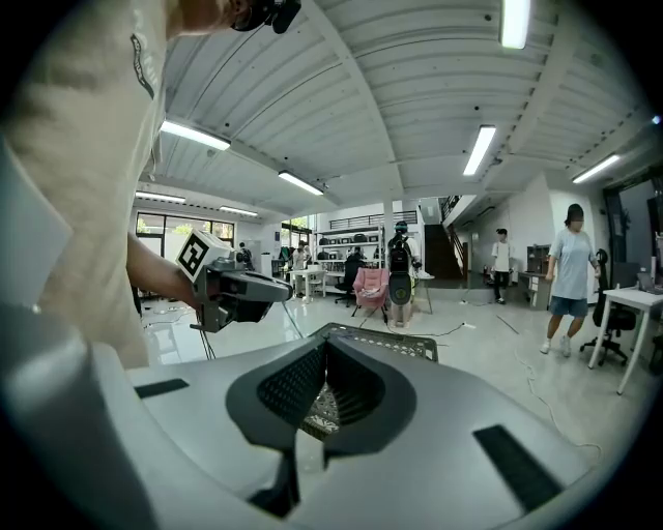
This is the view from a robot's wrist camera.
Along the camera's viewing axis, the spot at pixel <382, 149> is 2.21 m out.
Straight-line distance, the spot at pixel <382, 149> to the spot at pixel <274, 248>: 4.65 m.
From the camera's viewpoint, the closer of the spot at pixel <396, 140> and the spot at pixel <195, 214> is the spot at pixel <396, 140>.
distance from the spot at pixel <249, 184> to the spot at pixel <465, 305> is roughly 5.61 m
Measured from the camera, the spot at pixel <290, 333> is 2.18 m away.
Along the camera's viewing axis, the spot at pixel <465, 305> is 2.73 m out.
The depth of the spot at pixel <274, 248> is 5.53 m.
